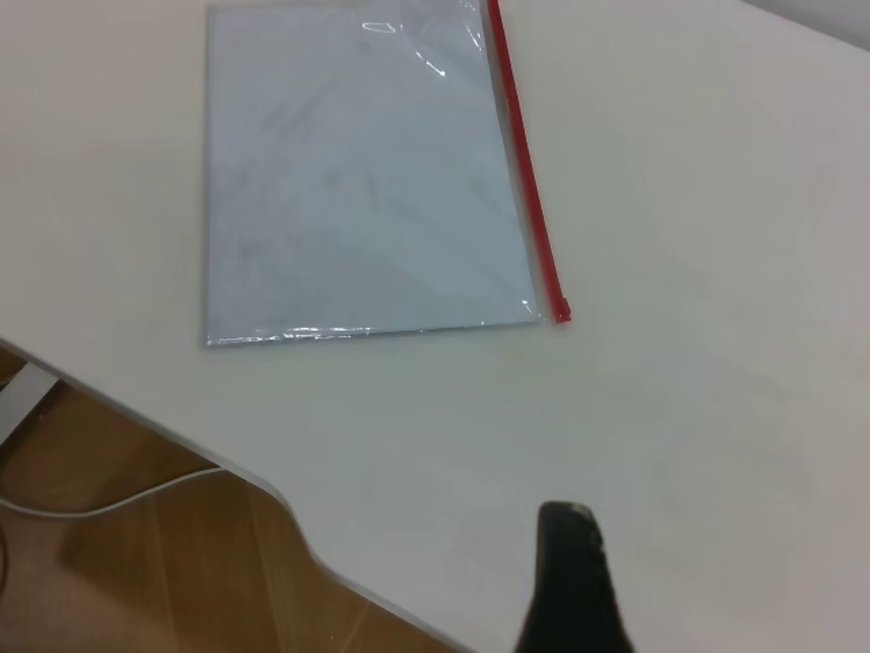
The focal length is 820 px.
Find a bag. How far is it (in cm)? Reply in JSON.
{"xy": [355, 178], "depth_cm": 59.5}
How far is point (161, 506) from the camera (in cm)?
133.7
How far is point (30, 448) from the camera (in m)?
1.372
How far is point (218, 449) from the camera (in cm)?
48.8
